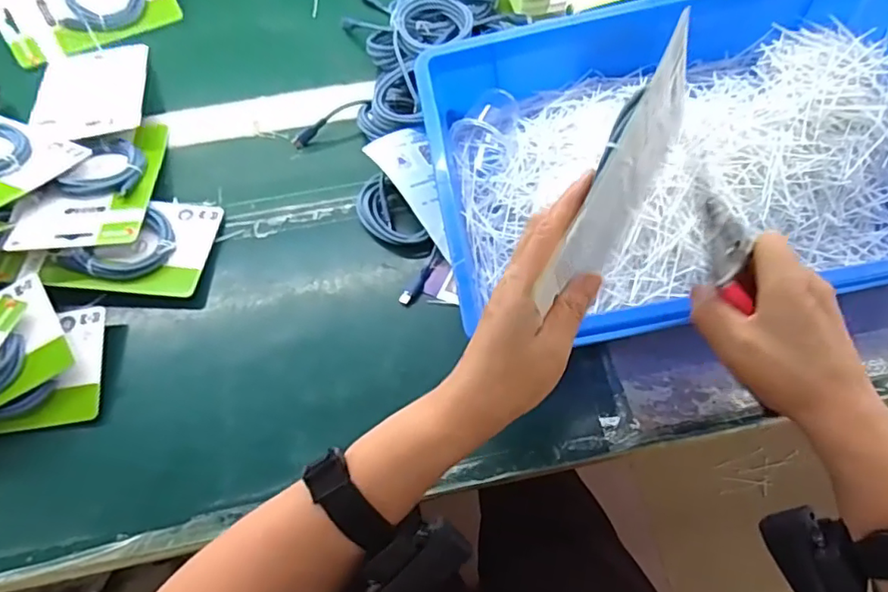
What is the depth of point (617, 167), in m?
0.333
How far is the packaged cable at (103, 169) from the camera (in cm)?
52.6
